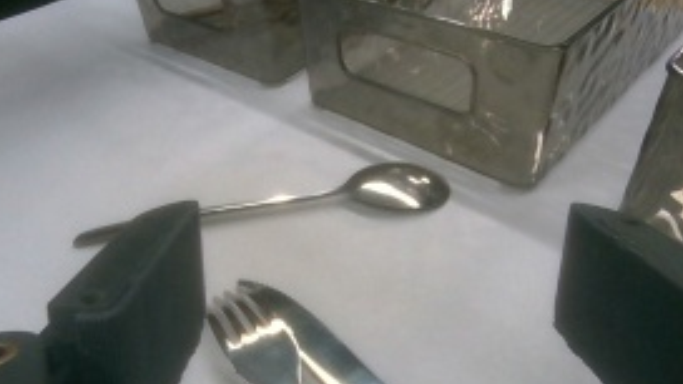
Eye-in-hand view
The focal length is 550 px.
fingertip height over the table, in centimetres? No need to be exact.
10 cm
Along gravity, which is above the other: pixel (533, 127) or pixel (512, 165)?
pixel (533, 127)
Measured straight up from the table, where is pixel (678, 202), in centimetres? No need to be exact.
3 cm
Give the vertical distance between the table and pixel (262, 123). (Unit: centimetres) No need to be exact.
0 cm
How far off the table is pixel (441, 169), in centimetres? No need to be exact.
0 cm
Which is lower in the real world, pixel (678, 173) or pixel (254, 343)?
pixel (254, 343)
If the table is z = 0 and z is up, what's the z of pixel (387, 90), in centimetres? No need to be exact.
3 cm
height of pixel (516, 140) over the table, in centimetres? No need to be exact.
3 cm
